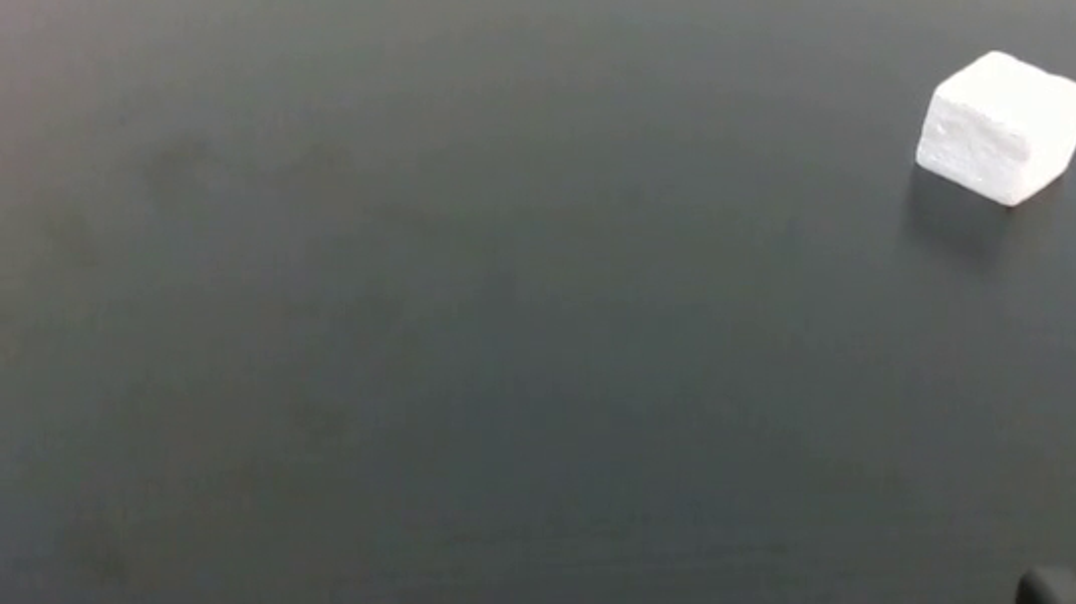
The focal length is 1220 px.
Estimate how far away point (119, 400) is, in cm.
27.9
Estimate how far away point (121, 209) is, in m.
0.338
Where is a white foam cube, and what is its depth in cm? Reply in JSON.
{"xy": [1004, 125], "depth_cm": 36.1}
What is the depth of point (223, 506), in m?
0.257
